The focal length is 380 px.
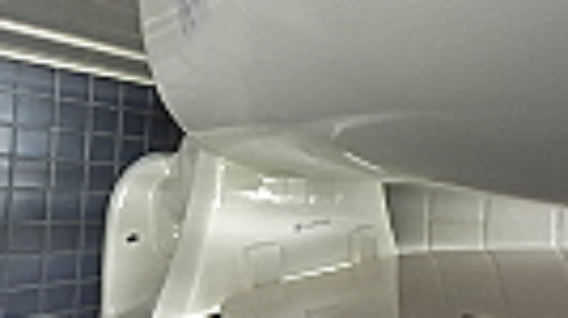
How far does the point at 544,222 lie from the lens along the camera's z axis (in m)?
0.490

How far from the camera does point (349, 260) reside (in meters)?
0.439

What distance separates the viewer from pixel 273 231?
14.73 inches

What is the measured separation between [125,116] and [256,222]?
1.522 ft

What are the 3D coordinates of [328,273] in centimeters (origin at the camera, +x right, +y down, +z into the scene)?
(4.9, 12.7, 41.4)

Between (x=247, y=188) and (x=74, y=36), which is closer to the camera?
(x=247, y=188)

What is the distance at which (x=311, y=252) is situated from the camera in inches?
15.84

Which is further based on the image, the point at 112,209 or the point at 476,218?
the point at 112,209

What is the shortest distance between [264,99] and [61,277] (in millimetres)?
600

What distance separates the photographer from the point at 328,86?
6.83 inches

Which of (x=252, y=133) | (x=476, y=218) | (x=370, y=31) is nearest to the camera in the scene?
(x=370, y=31)

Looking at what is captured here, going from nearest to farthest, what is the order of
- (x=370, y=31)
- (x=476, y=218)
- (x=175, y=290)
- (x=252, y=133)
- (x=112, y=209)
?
(x=370, y=31) < (x=252, y=133) < (x=175, y=290) < (x=476, y=218) < (x=112, y=209)

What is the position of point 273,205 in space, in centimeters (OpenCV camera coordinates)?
(-1.1, 4.7, 37.7)

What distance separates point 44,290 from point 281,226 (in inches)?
18.91

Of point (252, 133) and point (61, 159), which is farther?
point (61, 159)

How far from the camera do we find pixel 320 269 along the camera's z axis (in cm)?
40.8

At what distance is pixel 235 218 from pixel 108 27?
1.187ft

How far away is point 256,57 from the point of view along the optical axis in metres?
0.189

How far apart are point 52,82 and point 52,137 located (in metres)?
0.094

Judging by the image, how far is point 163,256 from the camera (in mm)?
706

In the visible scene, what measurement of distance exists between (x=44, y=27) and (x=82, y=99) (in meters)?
0.154

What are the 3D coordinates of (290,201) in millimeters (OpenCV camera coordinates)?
(6, 44, 391)

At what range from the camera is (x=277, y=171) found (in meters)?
0.359
